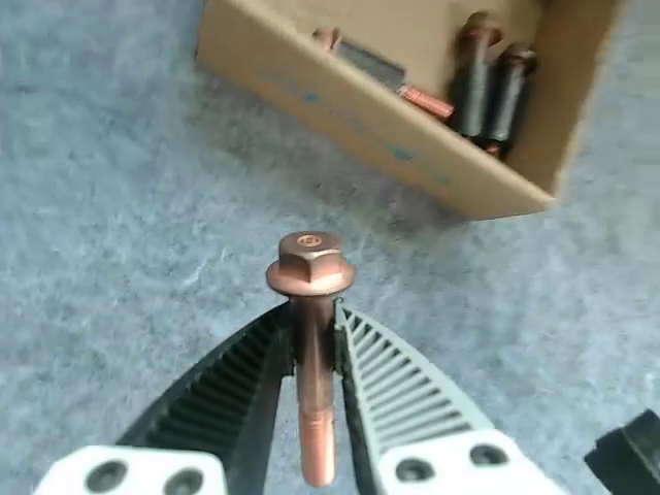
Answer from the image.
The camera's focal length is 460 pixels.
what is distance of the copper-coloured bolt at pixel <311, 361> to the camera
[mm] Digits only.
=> 113
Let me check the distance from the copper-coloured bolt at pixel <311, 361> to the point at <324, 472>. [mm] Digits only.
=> 39
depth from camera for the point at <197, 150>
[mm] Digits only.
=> 190
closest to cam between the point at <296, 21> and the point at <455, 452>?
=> point at <455, 452>
